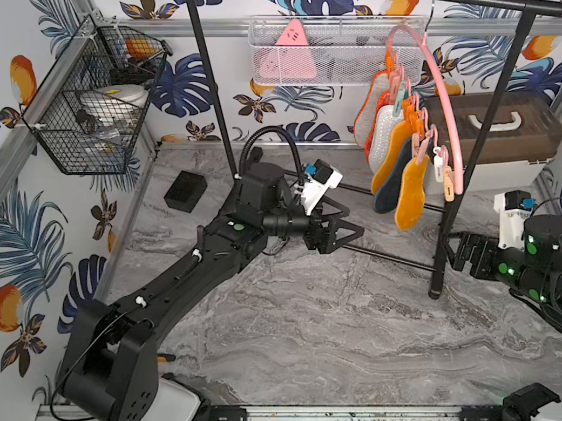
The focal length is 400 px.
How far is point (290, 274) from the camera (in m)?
0.969
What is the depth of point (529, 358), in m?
0.846
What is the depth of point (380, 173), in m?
0.872
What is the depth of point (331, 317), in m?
0.903
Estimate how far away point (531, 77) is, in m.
1.091
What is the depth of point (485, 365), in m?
0.841
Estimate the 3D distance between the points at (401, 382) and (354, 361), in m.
0.103
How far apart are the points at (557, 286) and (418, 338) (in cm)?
43.5
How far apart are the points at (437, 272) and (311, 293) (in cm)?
30.3
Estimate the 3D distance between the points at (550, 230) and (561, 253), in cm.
3.1
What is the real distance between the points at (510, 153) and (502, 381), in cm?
70.2
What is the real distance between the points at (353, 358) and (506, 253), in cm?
41.2
